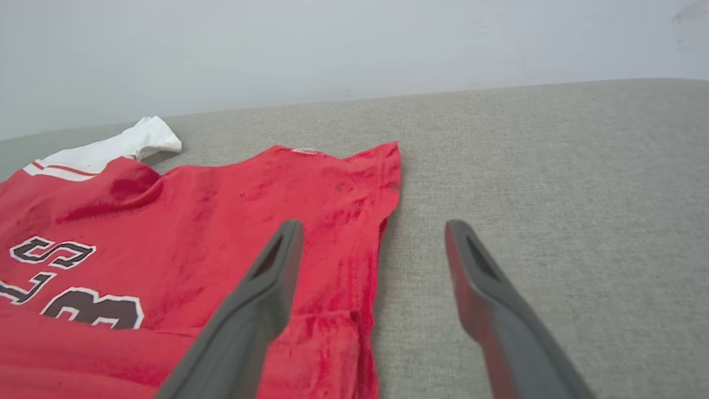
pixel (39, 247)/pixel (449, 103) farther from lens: Pixel (449, 103).
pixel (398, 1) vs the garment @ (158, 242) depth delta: 24 cm.
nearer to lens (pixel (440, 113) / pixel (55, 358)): Pixel (55, 358).
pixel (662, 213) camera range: 21 cm.
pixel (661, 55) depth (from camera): 48 cm.
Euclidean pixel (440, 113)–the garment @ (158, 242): 27 cm.
